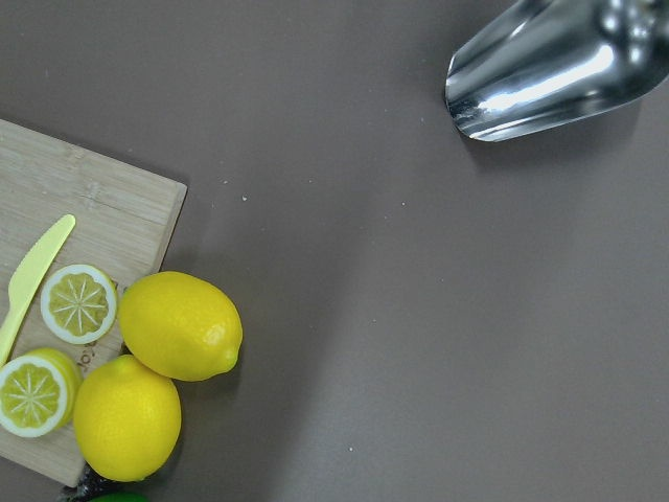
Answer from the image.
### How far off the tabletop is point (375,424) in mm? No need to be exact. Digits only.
0

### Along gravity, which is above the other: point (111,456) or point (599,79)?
point (111,456)

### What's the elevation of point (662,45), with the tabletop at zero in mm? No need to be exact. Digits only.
37

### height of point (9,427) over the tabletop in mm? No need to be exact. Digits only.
33

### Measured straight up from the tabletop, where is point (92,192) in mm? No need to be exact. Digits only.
19

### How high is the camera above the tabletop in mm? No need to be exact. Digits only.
357

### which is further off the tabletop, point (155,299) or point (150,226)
point (155,299)

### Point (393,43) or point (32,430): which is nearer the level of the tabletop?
point (393,43)

